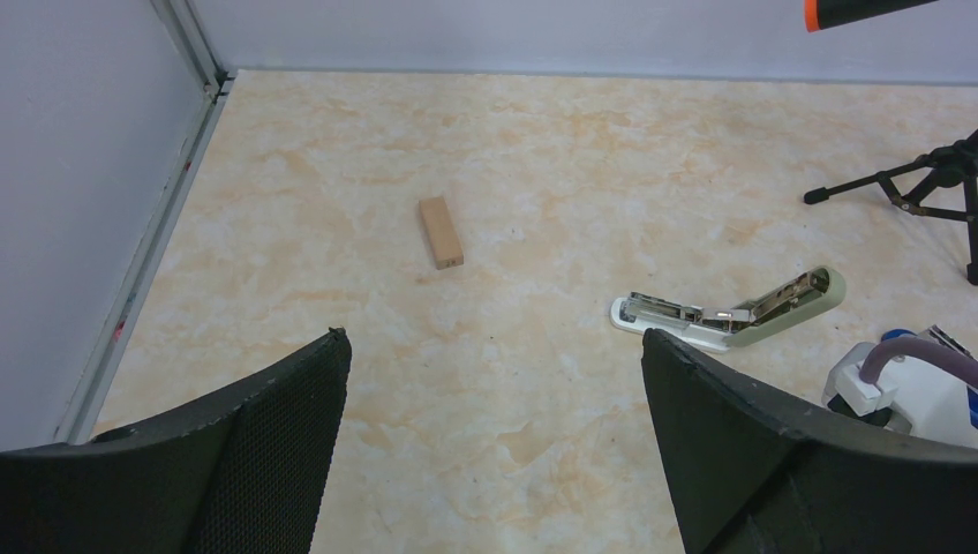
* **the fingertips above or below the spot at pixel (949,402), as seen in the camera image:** above
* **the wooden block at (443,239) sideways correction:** left: 5.1cm
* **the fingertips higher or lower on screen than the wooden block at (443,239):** lower
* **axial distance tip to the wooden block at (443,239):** 24.5cm
